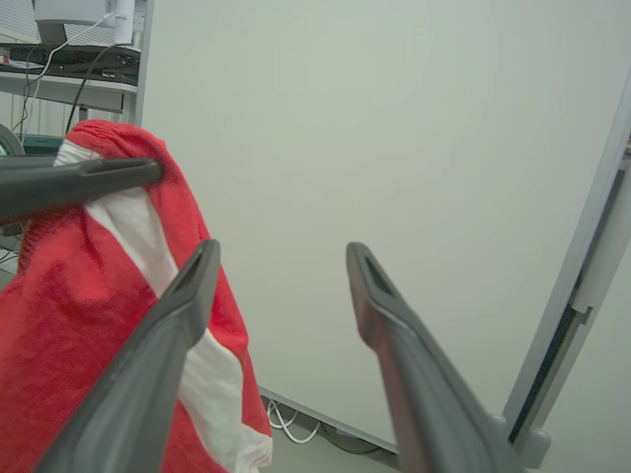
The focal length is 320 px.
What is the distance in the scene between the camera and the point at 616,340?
1.921ft

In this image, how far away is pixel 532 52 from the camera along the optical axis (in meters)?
0.55

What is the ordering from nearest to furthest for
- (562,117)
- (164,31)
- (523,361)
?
1. (562,117)
2. (523,361)
3. (164,31)

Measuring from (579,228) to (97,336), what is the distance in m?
0.71

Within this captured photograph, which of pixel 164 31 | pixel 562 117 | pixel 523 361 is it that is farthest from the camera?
pixel 164 31

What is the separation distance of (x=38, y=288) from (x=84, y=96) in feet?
3.85

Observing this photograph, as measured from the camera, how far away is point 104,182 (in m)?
0.12

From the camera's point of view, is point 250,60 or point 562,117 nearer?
point 562,117

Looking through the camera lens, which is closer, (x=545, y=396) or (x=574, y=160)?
(x=574, y=160)

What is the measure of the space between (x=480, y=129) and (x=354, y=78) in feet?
0.82

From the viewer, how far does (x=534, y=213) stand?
591mm

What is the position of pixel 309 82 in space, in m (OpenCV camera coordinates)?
(-0.015, -0.318, 0.659)

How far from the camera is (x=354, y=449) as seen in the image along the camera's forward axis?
2.592ft

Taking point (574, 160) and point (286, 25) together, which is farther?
point (286, 25)

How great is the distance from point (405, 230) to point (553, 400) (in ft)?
1.40

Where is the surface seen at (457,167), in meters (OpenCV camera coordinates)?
(0.258, -0.127, 0.612)

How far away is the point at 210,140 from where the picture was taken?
743 millimetres

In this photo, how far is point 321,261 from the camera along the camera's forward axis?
0.72 meters

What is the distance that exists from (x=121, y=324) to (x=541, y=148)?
2.197 feet

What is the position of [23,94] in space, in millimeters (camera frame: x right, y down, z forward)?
(-1060, -519, 1033)

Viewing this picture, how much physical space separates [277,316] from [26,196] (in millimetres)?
698

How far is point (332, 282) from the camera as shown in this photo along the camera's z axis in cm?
71.7

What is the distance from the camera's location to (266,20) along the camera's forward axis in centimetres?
66.3
